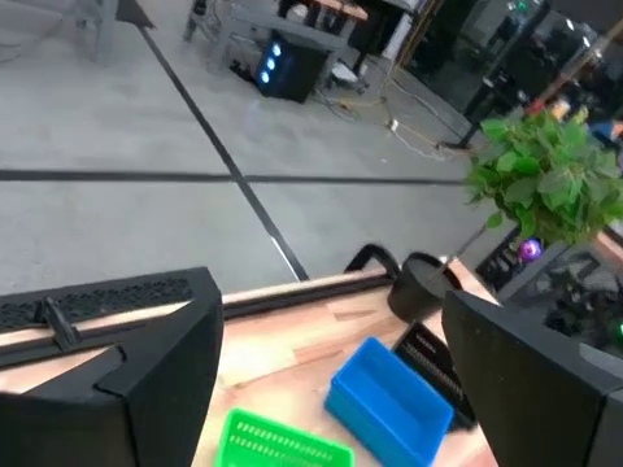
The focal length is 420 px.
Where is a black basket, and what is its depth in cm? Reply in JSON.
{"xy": [422, 349], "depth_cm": 70.1}
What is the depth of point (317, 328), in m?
0.68
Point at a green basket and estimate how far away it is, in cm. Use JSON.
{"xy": [260, 443], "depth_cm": 46.5}
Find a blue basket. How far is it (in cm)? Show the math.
Location: (384, 402)
Edges: (362, 441), (420, 378)
Size in the image = √((420 - 362)² + (441 - 378)²) = 86 px
Physical size ≈ 12.4 cm
Distance = focal length · physical size / size in the image = 420 · 12.4 / 86 = 60.6 cm
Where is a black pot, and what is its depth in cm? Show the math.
Location: (415, 296)
Edges: (393, 313), (442, 264)
Size in the image = √((442 - 393)² + (313 - 264)²) = 69 px
Physical size ≈ 13.1 cm
Distance = focal length · physical size / size in the image = 420 · 13.1 / 69 = 79.7 cm
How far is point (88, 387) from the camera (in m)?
0.06
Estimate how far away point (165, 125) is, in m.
2.43
